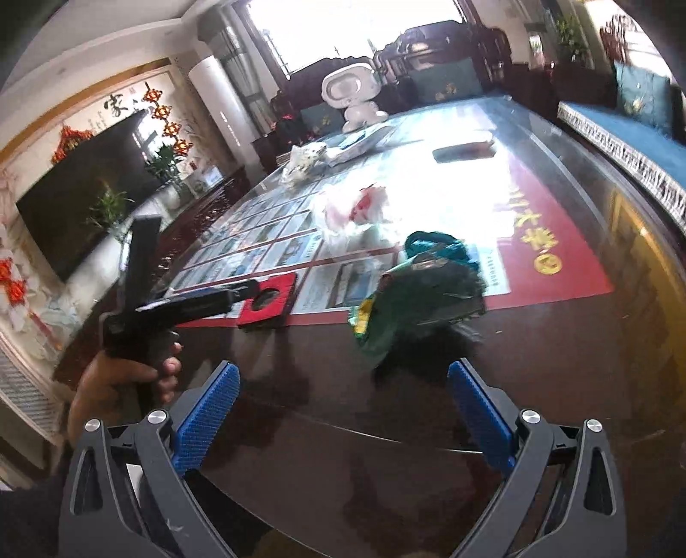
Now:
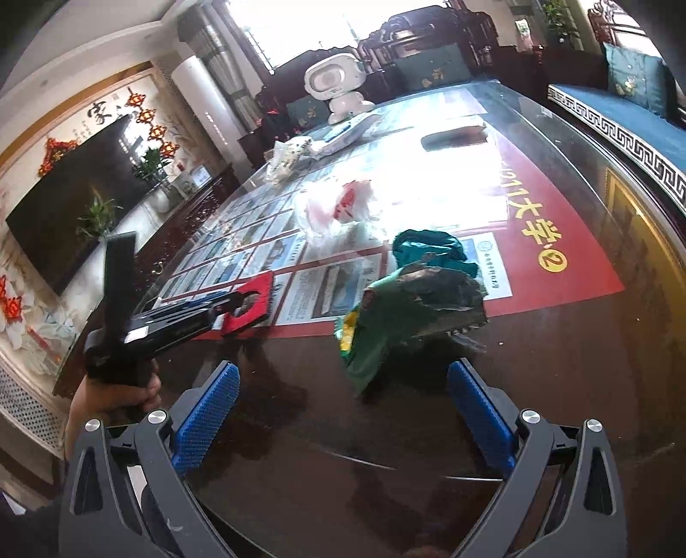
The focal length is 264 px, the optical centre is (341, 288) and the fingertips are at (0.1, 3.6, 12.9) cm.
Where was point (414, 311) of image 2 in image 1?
[421, 301]
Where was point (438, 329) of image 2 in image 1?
[442, 318]
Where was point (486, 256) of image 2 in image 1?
[488, 258]
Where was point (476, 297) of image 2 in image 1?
[478, 289]
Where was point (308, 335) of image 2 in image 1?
[322, 322]
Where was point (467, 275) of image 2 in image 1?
[470, 270]
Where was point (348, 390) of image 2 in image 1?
[360, 369]
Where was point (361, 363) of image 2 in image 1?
[373, 343]
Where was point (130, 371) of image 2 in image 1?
[143, 352]
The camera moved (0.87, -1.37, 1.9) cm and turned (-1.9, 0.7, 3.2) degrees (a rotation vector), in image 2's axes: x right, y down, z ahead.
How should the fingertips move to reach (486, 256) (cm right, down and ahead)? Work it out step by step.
Same point in image 1: (488, 258)
Lens distortion: large, but it mostly cancels out here
Without the rotation = (488, 258) rotated by (1.9, -0.7, -3.2) degrees = (482, 241)
Shift in y = 241 − 256 = -15 px
Pixels from centre = 241 − 288 = -47 px
Depth = (focal length × move down − pixels from centre × move ahead) ÷ shift = (264 × (-1.37) − (-47) × 1.9) ÷ (-15) = (-361.68 − (-89.3)) ÷ (-15) = -272.38 ÷ (-15) = 18.2 cm
Right of the camera ≈ 11.2 cm
Down from the camera ≈ -2.5 cm
Offset = (right, down, depth) − fingertips = (11.2, -2.5, 18.2) − (0.1, 3.6, 12.9) = (11.1, -6.1, 5.3) cm
Between the fingers? no
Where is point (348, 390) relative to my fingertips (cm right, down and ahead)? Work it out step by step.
Same point in image 1: (360, 369)
Lens distortion: small
Without the rotation = (360, 369) rotated by (1.9, -0.7, -3.2) degrees = (361, 358)
Shift in y = 358 − 390 = -32 px
Pixels from centre = 358 − 288 = 70 px
Depth = (focal length × move down − pixels from centre × move ahead) ÷ shift = (264 × (-1.37) − 70 × 1.9) ÷ (-32) = (-361.68 − 133) ÷ (-32) = -494.68 ÷ (-32) = 15.5 cm
Right of the camera ≈ 0.4 cm
Down from the camera ≈ 6.3 cm
Offset = (right, down, depth) − fingertips = (0.4, 6.3, 15.5) − (0.1, 3.6, 12.9) = (0.3, 2.7, 2.6) cm
Between the fingers? no
